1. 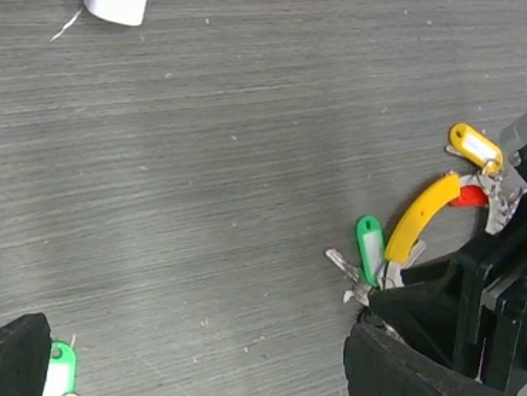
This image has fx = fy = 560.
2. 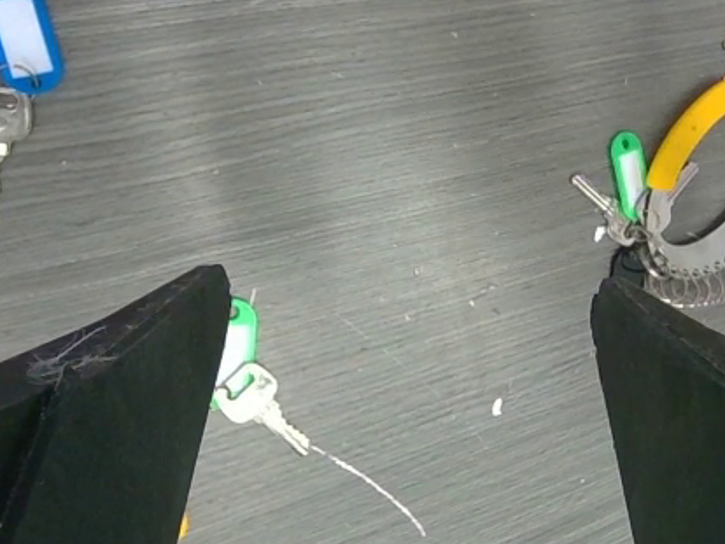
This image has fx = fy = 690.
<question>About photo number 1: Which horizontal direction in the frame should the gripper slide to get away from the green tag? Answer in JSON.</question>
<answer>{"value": "right"}</answer>
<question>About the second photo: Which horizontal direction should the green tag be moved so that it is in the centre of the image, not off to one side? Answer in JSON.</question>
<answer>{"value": "left"}</answer>
